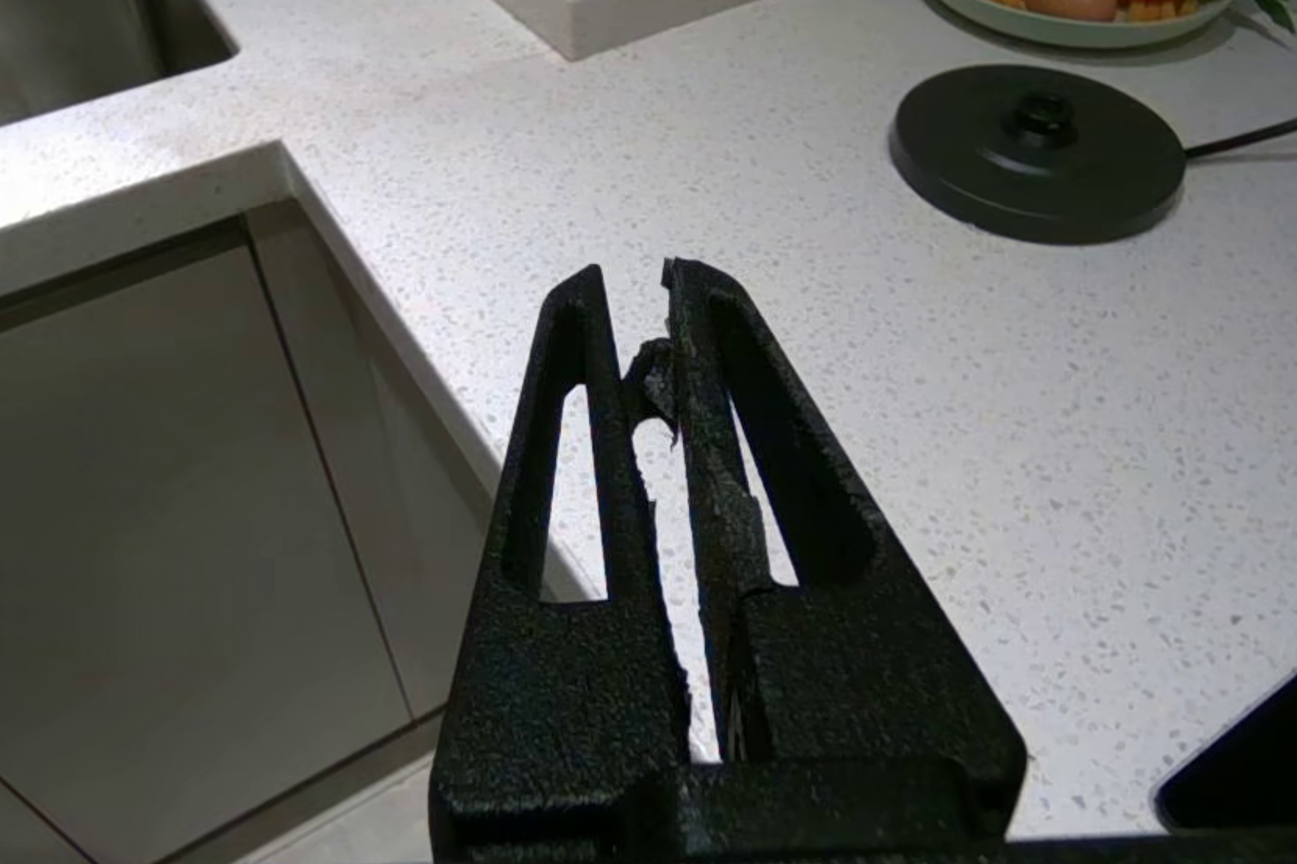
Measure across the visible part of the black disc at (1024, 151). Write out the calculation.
Actual size ≈ 13.9 cm
Endpoints: (896, 126), (1181, 183)
Apparent size = sqrt((1181 - 896)^2 + (183 - 126)^2) = 291 px
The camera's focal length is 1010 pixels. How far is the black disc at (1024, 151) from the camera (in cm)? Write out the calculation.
Distance = focal length * actual size / apparent size = 1010 * 13.9 / 291 = 48.2 cm
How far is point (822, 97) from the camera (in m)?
0.582
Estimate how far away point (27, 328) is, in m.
0.572
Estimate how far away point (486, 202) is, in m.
0.518
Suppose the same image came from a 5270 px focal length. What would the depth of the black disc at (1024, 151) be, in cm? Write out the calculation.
Distance = focal length * actual size / apparent size = 5270 * 13.9 / 291 = 251.7 cm
